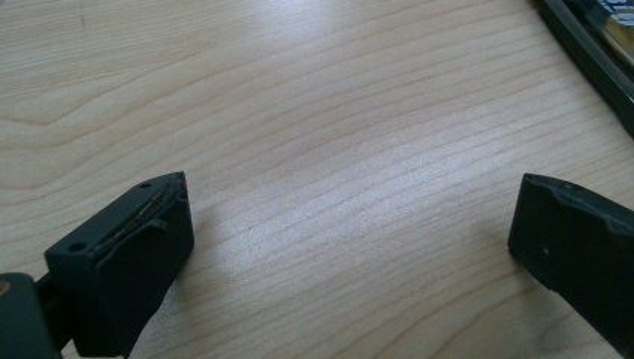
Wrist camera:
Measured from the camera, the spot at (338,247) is 3.7 in away.
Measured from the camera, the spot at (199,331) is 3.4 in away.
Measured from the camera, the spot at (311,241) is 3.8 in away.
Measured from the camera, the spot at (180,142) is 4.3 in away.
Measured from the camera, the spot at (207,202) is 4.0 in away.
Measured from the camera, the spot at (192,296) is 3.5 in away.
